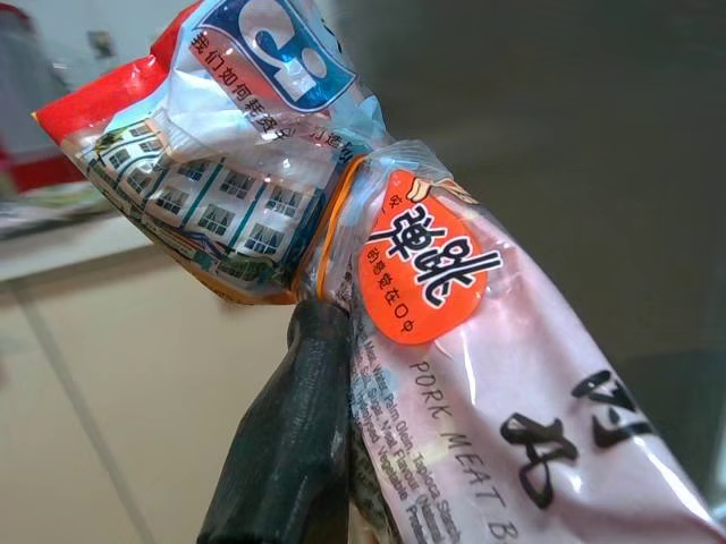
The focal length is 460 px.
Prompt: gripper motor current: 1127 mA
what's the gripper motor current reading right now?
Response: the gripper motor current is 1127 mA.

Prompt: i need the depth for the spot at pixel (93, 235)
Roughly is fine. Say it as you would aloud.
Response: forty-eight centimetres

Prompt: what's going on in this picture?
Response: a dark gripper finger is right up against some shiny plastic food packaging with an orange band around it, with a blurry pale tiled surface and a grey area behind.

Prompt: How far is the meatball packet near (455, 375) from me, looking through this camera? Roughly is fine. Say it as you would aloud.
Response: six centimetres

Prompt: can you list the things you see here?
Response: a pink pork meatball packet, another colorful plastic packet with a building printed on it, an orange band, a dark gripper finger and a pale tiled surface.

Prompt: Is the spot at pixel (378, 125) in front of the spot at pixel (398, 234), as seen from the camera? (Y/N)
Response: N

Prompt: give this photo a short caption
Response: a dark gripper up close with colorful plastic food packaging.

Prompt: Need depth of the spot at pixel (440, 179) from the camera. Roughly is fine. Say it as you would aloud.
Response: eight centimetres

